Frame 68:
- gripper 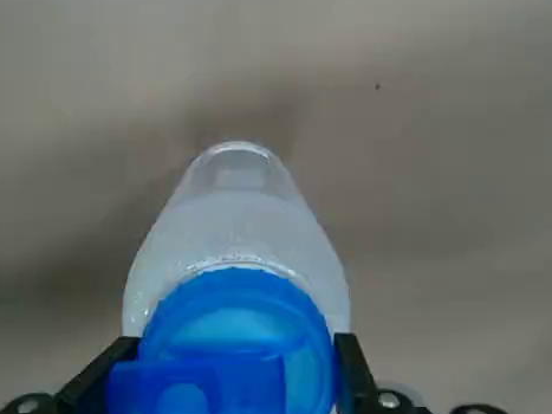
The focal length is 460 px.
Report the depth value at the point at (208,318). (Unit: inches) 5.3 in.
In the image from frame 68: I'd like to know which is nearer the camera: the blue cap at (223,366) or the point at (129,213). The blue cap at (223,366).
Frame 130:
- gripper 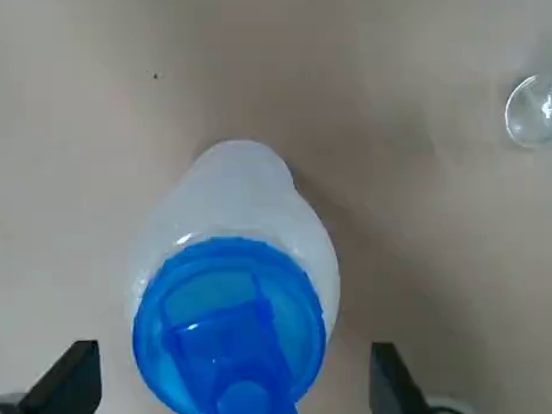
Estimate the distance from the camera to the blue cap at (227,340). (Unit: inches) 5.3 in.
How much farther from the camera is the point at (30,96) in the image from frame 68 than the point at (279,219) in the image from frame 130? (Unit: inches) 7.4 in.
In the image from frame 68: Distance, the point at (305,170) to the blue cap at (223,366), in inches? 10.9 in.
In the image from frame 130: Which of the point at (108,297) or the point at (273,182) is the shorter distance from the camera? The point at (273,182).
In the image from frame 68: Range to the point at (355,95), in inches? 14.6 in.
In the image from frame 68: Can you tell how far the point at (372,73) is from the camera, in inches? 14.3 in.
